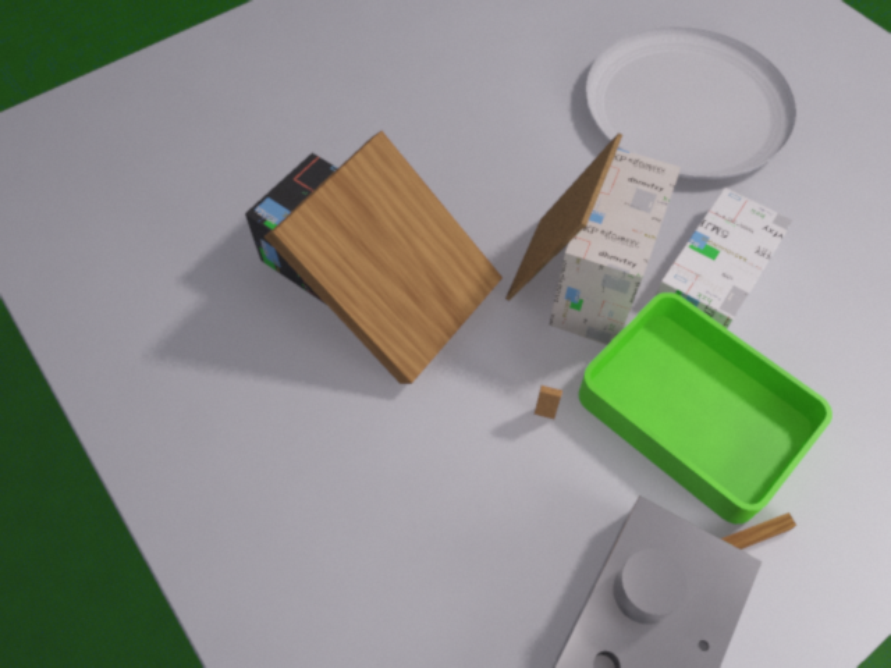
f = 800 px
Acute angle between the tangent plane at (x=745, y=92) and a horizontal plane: 0 degrees
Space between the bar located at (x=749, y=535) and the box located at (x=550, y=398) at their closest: 0.178 meters
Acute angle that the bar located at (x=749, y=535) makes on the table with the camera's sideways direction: 20 degrees
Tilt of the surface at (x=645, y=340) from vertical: 89 degrees
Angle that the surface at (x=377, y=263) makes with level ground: 38 degrees
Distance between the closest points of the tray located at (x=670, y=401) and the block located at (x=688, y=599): 0.037 meters
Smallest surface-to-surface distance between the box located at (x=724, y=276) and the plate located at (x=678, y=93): 0.028 meters
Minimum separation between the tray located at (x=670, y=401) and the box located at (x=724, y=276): 0.009 meters
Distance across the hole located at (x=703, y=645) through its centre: 0.009 meters
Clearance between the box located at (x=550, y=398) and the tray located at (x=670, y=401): 0.027 meters
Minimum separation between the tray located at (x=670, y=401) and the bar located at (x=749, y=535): 0.007 meters
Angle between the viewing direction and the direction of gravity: 30 degrees
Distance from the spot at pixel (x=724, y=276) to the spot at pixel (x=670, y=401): 0.144 meters
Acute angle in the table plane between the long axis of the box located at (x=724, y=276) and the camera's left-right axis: 55 degrees
